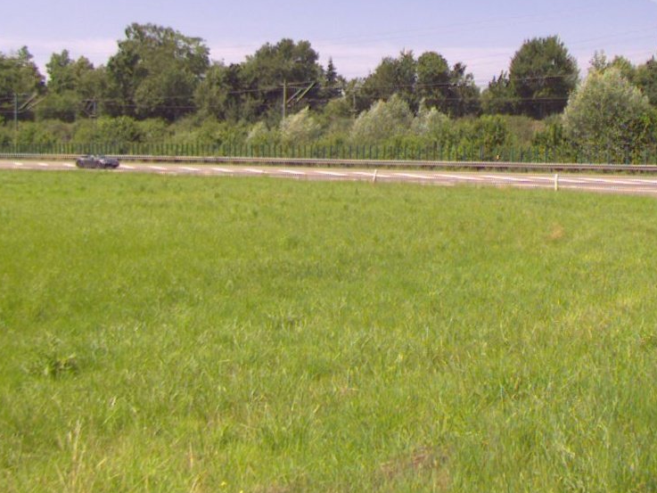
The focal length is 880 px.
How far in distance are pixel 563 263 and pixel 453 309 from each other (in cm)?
547

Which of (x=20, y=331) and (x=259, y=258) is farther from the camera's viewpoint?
(x=259, y=258)

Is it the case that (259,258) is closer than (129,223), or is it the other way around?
(259,258)

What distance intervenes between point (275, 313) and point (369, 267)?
5.12m

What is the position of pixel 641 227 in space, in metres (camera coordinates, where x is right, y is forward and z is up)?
(9.11, 25.53, 0.53)

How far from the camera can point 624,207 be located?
3429cm

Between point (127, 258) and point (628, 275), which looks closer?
point (628, 275)

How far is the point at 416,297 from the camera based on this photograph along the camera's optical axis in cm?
1312

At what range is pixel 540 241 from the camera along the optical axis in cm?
2086

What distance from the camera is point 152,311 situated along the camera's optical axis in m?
12.0

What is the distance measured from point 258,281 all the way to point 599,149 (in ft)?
179

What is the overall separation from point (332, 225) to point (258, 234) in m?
3.34

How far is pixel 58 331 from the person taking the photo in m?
10.8

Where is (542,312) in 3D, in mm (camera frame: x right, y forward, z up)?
(2900, 11990, -849)

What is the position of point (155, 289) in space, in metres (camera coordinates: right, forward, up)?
(-2.59, 13.48, -0.61)

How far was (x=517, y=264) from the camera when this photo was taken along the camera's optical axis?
16.1 m

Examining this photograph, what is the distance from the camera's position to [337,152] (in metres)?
77.3

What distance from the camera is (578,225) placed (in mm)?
25302

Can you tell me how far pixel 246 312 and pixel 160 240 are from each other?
8830mm

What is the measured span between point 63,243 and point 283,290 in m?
7.64

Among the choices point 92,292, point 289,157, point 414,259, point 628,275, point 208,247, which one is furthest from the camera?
point 289,157

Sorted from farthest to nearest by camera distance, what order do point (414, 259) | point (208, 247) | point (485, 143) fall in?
point (485, 143) → point (208, 247) → point (414, 259)

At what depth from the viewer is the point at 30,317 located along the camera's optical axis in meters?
11.9
